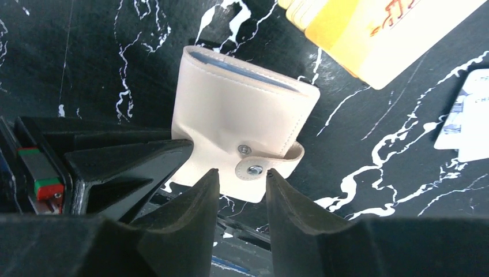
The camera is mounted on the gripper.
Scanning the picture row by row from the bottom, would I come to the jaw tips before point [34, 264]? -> no
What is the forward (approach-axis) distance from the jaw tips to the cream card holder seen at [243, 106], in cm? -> 2.5
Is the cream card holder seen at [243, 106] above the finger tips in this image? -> yes
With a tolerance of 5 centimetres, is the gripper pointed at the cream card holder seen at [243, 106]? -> yes
